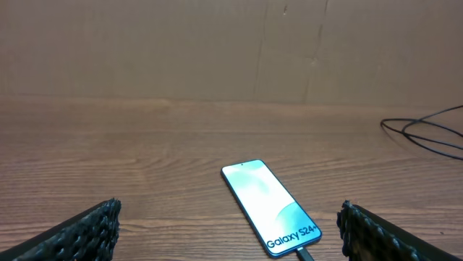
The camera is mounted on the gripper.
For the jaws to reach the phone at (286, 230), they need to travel 66 mm to the right, 157 mm down and 128 mm forward.
